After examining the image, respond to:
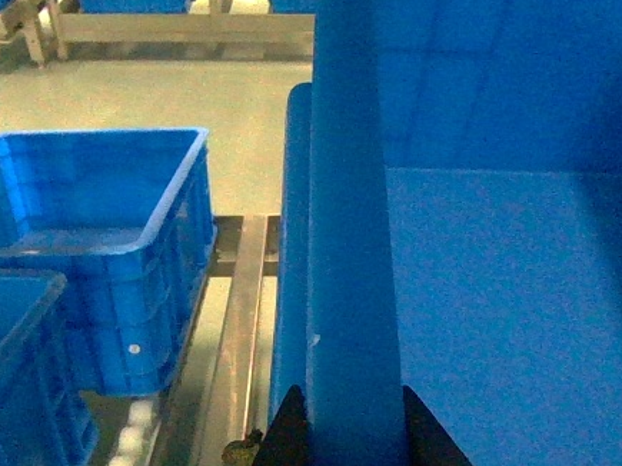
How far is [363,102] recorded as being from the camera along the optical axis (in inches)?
5.35

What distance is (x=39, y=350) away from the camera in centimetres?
40.1

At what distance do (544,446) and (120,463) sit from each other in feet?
1.22

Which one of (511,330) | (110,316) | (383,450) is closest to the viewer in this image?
(383,450)

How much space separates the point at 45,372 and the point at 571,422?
347mm

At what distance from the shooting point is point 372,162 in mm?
124

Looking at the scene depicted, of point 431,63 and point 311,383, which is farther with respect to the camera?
point 431,63

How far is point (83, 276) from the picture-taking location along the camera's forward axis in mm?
482

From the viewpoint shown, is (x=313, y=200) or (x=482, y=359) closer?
(x=313, y=200)

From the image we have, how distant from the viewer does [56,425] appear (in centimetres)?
42.3

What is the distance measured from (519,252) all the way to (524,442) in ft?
0.33

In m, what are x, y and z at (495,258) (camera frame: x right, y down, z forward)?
(0.094, 0.013, 0.297)

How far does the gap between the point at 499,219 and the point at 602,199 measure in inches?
2.30

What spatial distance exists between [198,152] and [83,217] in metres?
0.26

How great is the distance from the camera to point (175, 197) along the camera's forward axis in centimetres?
60.9

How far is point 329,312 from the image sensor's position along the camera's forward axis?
0.321 feet

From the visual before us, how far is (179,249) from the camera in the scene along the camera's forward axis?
62.4 cm

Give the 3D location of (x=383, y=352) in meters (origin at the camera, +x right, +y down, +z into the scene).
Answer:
(0.012, 0.019, 0.092)

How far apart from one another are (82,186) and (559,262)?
2.486 ft

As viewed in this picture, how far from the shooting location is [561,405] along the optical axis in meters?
0.25

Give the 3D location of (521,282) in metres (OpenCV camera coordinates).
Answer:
(0.105, 0.025, 0.288)

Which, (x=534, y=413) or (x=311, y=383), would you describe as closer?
(x=311, y=383)

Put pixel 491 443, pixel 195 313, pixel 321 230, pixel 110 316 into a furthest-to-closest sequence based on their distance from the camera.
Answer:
pixel 195 313 > pixel 110 316 > pixel 491 443 > pixel 321 230
